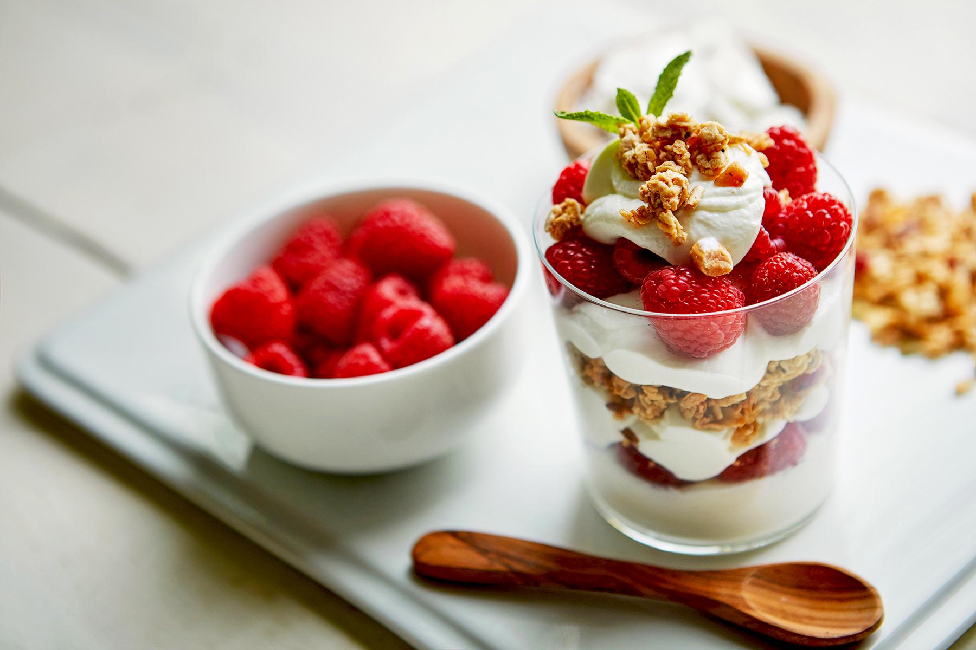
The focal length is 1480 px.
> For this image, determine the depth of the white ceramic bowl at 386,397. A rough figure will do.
43cm
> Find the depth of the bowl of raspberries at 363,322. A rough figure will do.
47cm
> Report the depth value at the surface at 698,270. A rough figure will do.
37cm
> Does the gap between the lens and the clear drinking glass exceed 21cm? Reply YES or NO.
YES
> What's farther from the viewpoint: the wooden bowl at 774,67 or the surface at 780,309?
the wooden bowl at 774,67
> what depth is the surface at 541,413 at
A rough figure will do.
48cm
